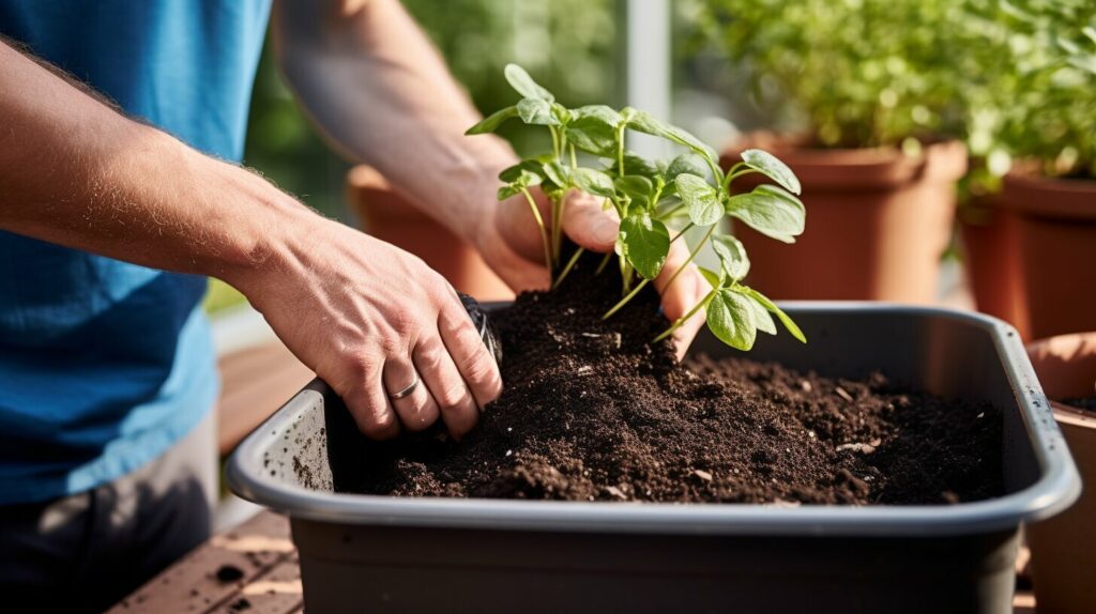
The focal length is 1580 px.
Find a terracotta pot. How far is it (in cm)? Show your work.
Pixel: (858, 223)
Endpoints: (744, 242), (953, 204)
Size in pixels = √((953 − 744)² + (242 − 204)²) = 212 px
Actual size ≈ 21.3 cm
Distance = focal length × actual size ÷ size in pixels = 1580 × 21.3 ÷ 212 = 158.7 cm
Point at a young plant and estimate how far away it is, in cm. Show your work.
Pixel: (654, 202)
Endpoints: (493, 113), (803, 334)
Size in pixels = √((803 − 493)² + (334 − 113)²) = 381 px
Actual size ≈ 23.3 cm
Distance = focal length × actual size ÷ size in pixels = 1580 × 23.3 ÷ 381 = 96.6 cm
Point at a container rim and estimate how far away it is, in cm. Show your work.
Pixel: (699, 518)
Endpoints: (245, 499), (1067, 459)
Size in pixels = √((1067 − 245)² + (499 − 459)²) = 823 px
Actual size ≈ 39.1 cm
Distance = focal length × actual size ÷ size in pixels = 1580 × 39.1 ÷ 823 = 75.1 cm
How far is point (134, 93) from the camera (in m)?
1.160
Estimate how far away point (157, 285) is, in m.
1.192
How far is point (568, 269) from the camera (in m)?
1.087
